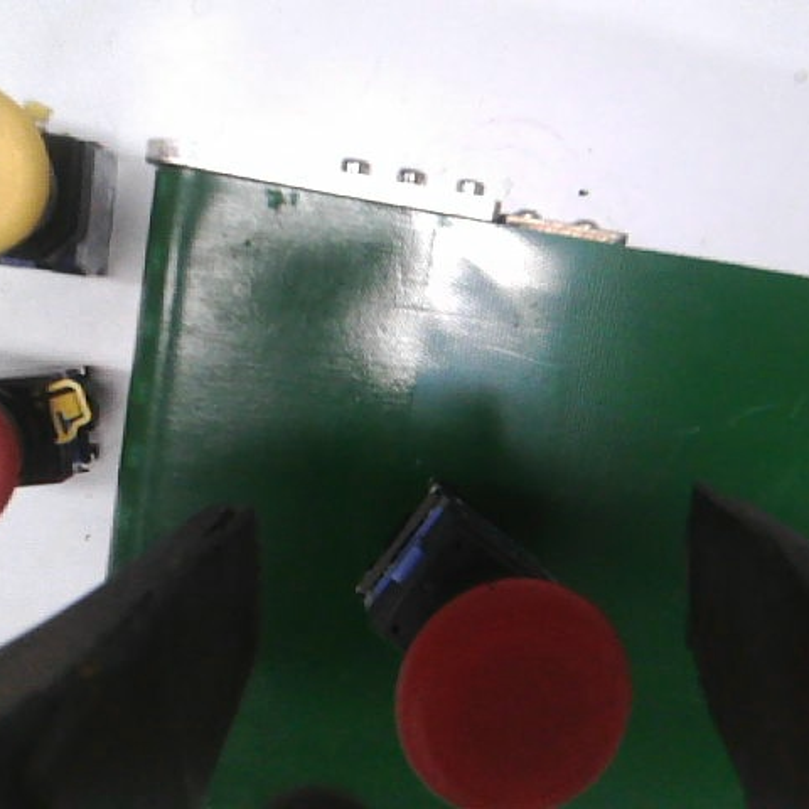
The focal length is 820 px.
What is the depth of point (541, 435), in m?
0.203
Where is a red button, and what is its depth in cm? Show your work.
Pixel: (513, 691)
Opposite edges: (396, 693), (631, 693)
Apparent size = 631 − 396 = 235 px
Actual size ≈ 3.7 cm
Distance = focal length × actual size ÷ apparent size = 820 × 3.7 ÷ 235 = 12.9 cm
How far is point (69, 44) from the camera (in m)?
0.241
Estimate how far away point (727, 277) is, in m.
0.206
